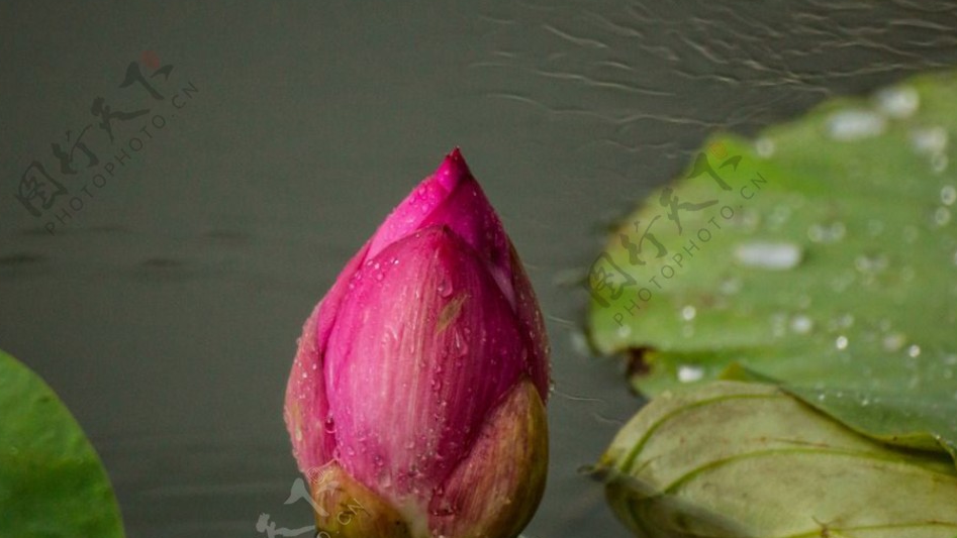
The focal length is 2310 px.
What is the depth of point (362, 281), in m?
0.549
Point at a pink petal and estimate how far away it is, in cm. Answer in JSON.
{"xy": [419, 361], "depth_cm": 54.0}
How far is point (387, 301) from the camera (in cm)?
54.4
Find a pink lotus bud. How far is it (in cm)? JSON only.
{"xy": [422, 386], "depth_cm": 54.0}
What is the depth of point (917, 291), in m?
0.565
